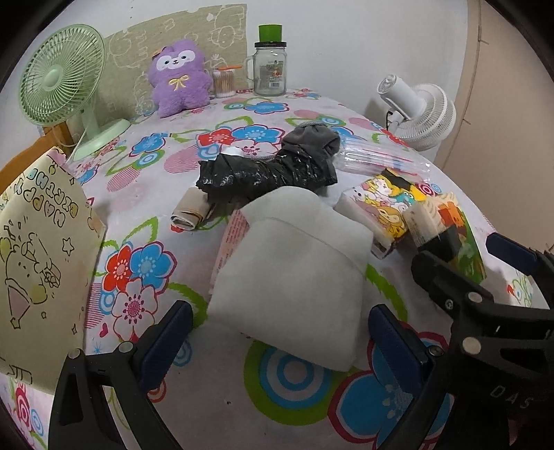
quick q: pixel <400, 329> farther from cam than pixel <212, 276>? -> nope
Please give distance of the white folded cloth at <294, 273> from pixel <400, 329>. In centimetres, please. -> 5.6 cm
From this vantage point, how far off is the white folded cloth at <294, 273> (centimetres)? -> 9.5 cm
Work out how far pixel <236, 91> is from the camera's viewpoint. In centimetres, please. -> 47.0 cm
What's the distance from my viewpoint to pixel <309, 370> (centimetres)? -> 9.5 cm
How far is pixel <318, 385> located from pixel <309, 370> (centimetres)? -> 1.0 cm
